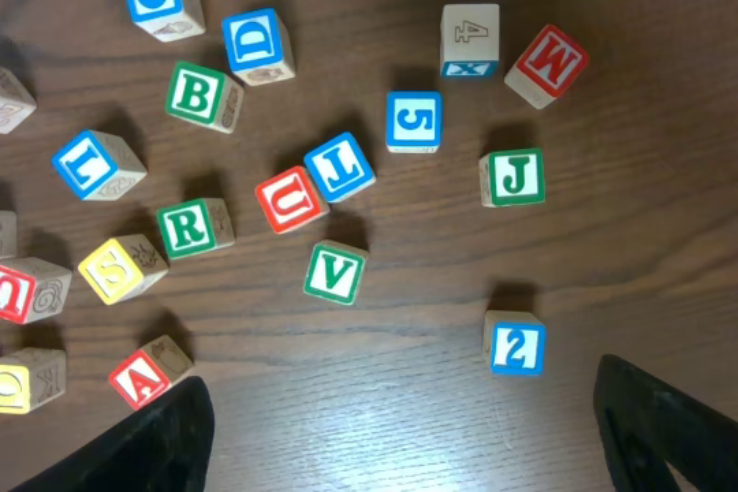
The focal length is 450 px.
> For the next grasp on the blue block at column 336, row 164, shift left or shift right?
I'd say left.
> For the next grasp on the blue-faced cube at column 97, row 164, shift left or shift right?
I'd say left.
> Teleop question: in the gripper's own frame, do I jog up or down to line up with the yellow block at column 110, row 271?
It's down in the gripper's frame.
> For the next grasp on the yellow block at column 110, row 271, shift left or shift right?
I'd say left.
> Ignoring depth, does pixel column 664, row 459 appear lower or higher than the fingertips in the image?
Pixel column 664, row 459 is lower in the image.
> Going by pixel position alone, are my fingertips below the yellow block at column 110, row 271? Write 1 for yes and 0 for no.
1.
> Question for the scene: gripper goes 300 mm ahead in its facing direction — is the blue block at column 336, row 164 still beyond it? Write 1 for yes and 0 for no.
0
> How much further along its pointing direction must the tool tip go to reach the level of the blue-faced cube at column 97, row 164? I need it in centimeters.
Approximately 17.6 cm.
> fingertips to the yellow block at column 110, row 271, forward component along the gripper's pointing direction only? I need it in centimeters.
It's 15.5 cm.
